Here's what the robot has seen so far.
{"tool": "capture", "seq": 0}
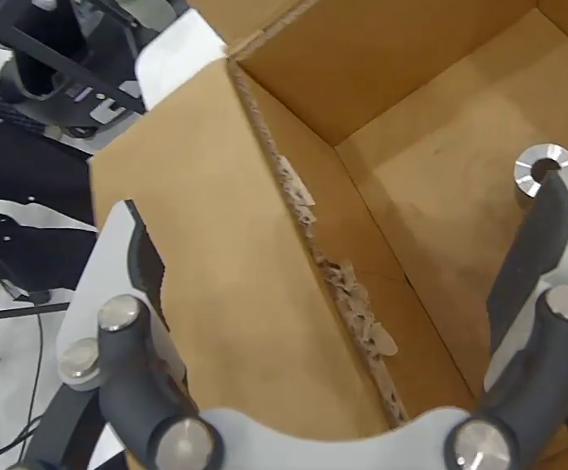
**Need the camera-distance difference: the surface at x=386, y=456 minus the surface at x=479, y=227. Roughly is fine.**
About -9 in

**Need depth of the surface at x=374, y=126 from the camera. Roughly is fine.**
About 14 in

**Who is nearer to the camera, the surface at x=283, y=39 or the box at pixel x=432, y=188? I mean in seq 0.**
The surface at x=283, y=39

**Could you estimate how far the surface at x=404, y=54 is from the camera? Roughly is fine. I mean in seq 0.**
About 11 in

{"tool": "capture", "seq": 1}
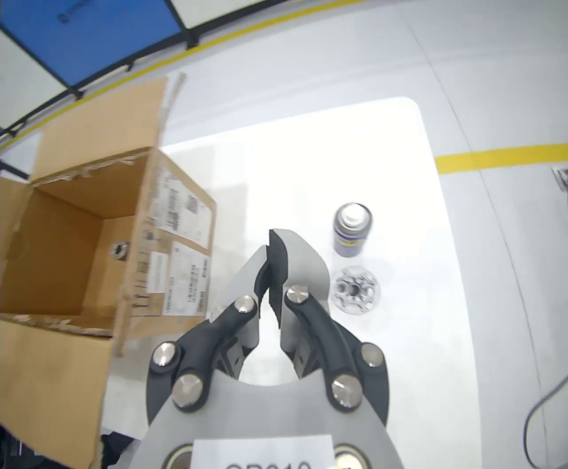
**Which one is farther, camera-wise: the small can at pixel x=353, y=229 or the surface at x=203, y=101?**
The surface at x=203, y=101

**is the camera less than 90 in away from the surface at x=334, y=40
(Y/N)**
Y

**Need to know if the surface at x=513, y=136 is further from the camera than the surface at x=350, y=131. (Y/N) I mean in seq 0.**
N

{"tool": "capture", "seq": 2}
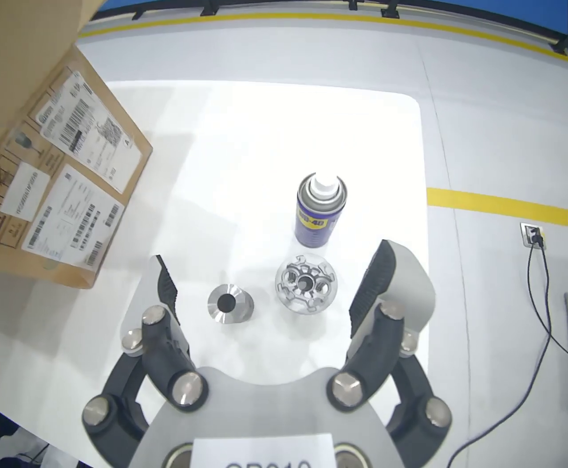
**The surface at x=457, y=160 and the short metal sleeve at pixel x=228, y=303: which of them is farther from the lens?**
The surface at x=457, y=160

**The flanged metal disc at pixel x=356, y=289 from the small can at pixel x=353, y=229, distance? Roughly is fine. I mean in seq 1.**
About 3 in

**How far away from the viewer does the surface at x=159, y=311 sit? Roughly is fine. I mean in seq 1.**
About 10 in

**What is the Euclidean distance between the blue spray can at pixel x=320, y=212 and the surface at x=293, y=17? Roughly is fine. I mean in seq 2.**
About 89 in

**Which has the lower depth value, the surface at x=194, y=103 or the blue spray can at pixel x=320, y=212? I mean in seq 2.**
The blue spray can at pixel x=320, y=212

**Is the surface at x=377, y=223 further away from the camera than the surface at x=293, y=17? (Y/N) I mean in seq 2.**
N

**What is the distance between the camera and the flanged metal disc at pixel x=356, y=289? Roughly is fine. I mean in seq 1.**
About 10 in

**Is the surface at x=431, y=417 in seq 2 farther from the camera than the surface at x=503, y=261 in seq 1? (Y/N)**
N

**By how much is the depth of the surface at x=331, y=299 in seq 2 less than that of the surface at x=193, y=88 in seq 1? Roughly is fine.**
58 in

